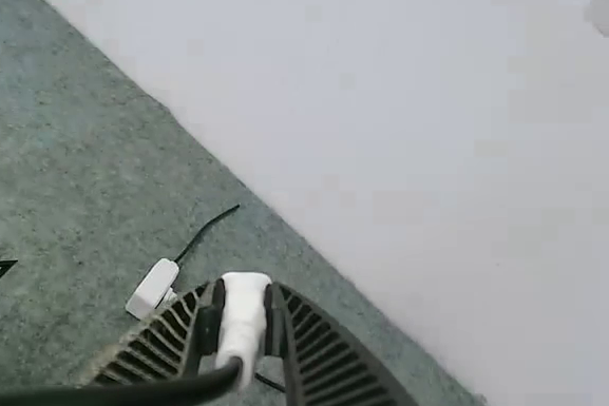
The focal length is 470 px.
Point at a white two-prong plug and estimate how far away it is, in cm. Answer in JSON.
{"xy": [243, 319], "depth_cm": 11.7}
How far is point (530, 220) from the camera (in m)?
0.432
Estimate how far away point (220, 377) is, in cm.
9.6
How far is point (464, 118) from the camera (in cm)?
42.2
